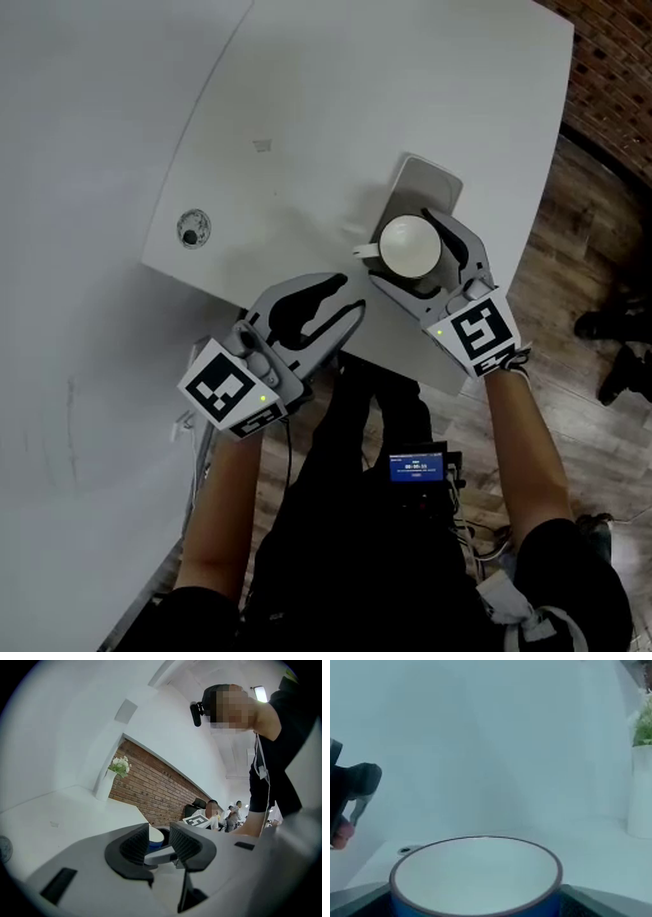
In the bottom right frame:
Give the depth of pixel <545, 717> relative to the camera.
557 millimetres.
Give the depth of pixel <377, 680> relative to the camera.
409 millimetres.
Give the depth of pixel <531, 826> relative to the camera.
545 millimetres.
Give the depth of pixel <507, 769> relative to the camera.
524 millimetres.
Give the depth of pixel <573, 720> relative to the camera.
589 millimetres.
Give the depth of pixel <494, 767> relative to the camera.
513 millimetres.
